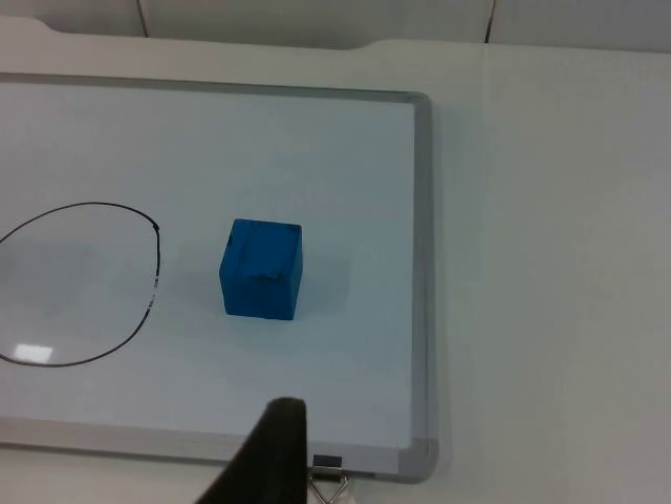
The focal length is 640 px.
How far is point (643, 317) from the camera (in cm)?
46.7
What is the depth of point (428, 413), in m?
0.41
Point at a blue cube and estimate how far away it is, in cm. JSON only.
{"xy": [262, 269], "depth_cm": 42.5}
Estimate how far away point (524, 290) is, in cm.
48.3
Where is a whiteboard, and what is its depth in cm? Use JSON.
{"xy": [316, 137], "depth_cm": 59.5}
